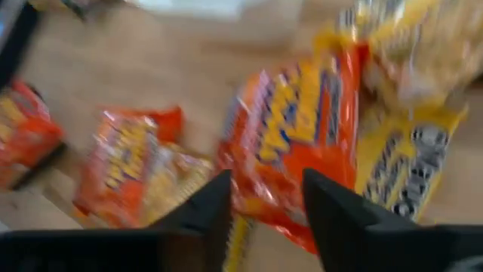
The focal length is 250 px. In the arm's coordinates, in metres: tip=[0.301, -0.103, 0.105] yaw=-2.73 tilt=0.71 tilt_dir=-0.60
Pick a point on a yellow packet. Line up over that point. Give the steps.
Yellow packet: at (411, 162)
Going straight down, the gripper lands at: (293, 182)
Error right in the picture ≈ 0.074 m
Error up in the picture ≈ 0.016 m
Picture right, in the arm's axes = (cos(yaw), sin(yaw)) = (cos(-2.73), sin(-2.73)) = (-0.916, -0.400)
Picture up, in the arm's axes = (-sin(yaw), cos(yaw)) = (0.400, -0.916)
Move = error right × picture right + error up × picture up = 0.074 × (-0.916, -0.400) + 0.016 × (0.400, -0.916) = (-0.061, -0.044) m
Target = tip + move = (0.301, -0.103) + (-0.061, -0.044) = (0.240, -0.147) m
Distance to move = √((-0.061)² + (-0.044)²) = 0.075 m
Already lined up (within 0.02 m)? 0.075 ≥ 0.02, so no
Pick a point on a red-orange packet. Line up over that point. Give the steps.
Red-orange packet: at (302, 136)
Going straight down, the gripper lands at: (293, 182)
Error right in the picture ≈ 0.006 m
Error up in the picture ≈ 0.028 m
Picture right, in the arm's axes = (cos(yaw), sin(yaw)) = (cos(-2.73), sin(-2.73)) = (-0.916, -0.400)
Picture up, in the arm's axes = (-sin(yaw), cos(yaw)) = (0.400, -0.916)
Move = error right × picture right + error up × picture up = 0.006 × (-0.916, -0.400) + 0.028 × (0.400, -0.916) = (0.006, -0.028) m
Target = tip + move = (0.301, -0.103) + (0.006, -0.028) = (0.307, -0.131) m
Distance to move = √(0.006² + (-0.028)²) = 0.029 m
Already lined up (within 0.02 m)? 0.029 ≥ 0.02, so no
